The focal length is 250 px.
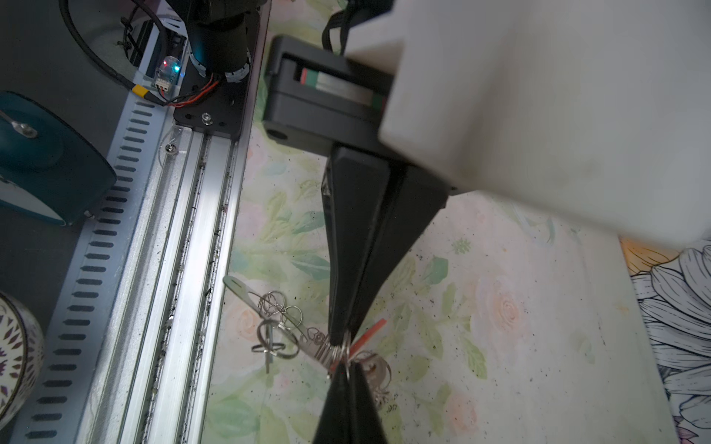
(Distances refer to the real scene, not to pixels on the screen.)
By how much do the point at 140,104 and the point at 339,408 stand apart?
1.193 ft

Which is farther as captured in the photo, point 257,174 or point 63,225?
point 257,174

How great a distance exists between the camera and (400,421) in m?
0.275

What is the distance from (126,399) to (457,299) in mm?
368

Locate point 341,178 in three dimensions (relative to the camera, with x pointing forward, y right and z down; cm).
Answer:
(8.7, -0.3, -1.8)

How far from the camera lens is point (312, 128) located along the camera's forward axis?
0.083 metres

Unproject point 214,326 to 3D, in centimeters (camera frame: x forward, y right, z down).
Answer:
(24.7, -13.3, 8.5)

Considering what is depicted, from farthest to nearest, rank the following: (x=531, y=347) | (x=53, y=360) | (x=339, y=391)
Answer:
(x=531, y=347), (x=53, y=360), (x=339, y=391)

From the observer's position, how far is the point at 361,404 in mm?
72

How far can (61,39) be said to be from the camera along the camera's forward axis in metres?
0.272

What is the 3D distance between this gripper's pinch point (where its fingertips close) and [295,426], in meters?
0.202

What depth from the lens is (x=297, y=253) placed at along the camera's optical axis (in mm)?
291

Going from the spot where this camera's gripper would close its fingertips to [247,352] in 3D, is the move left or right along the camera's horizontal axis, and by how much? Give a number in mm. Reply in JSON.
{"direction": "left", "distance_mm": 99}

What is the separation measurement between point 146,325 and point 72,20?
1.091ft

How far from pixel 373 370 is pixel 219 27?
364mm

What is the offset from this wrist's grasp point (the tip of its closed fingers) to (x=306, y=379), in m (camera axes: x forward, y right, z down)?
(0.164, -0.043, 0.089)

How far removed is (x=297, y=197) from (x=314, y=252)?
0.068m

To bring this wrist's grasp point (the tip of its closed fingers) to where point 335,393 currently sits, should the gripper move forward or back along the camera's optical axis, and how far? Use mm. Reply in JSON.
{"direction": "back", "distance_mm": 18}

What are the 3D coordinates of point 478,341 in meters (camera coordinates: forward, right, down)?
(0.335, 0.176, 0.134)

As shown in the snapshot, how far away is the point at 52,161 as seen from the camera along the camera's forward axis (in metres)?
0.178

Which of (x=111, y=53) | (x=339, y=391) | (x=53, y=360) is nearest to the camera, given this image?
(x=339, y=391)

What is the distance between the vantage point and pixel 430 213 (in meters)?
0.096

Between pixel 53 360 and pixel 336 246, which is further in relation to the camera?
pixel 53 360

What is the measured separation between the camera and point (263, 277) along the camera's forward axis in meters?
0.272

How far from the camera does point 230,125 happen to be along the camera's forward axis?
0.981ft

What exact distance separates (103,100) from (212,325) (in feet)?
0.846

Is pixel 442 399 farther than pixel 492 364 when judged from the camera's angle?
No
